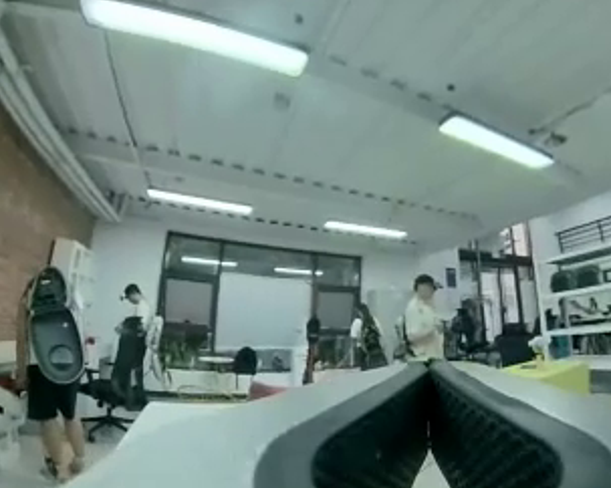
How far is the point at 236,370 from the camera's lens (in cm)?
488.7

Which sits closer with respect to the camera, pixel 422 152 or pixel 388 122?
pixel 388 122

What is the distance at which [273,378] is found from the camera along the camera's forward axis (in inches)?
198.20

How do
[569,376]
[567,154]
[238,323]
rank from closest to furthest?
[569,376], [567,154], [238,323]

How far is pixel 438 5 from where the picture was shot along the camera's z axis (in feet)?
4.256

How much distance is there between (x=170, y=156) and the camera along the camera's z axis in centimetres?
337.3

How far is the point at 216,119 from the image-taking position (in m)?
2.726

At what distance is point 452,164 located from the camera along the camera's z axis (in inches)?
113.86

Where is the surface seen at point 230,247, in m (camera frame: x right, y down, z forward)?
(-1.258, 0.057, 5.416)

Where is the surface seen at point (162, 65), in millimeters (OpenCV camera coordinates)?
(-1134, -1252, 2119)

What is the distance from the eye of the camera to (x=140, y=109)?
2665 millimetres

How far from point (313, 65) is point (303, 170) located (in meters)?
1.695

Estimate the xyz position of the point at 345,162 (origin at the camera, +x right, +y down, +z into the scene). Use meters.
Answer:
(0.398, -0.863, 3.178)

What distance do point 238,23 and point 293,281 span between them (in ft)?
14.160

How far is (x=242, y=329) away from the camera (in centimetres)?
520.8

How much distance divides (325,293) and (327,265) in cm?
51.0

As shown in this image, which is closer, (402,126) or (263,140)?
(402,126)

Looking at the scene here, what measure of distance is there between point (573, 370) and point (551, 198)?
2450mm

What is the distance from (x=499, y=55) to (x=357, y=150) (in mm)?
1616

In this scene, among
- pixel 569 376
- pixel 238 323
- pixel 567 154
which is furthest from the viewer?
pixel 238 323

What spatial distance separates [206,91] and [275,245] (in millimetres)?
3536

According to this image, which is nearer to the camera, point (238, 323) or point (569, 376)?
point (569, 376)

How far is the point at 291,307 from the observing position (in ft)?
17.826
